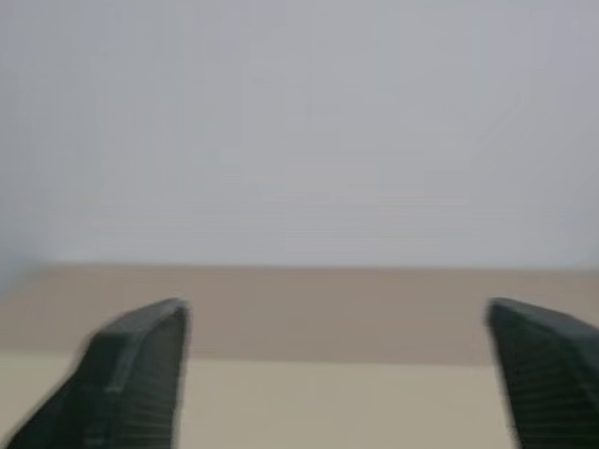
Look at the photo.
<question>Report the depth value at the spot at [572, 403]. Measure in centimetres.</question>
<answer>7.1 cm</answer>
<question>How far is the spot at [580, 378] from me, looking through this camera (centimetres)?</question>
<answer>7.0 cm</answer>
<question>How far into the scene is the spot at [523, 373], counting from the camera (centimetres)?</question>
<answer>8.7 cm</answer>
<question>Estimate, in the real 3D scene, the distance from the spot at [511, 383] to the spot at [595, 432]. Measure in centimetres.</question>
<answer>2.7 cm</answer>
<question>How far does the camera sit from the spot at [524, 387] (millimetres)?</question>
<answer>87 mm</answer>
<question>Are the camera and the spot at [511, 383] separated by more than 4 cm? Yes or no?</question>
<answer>yes</answer>
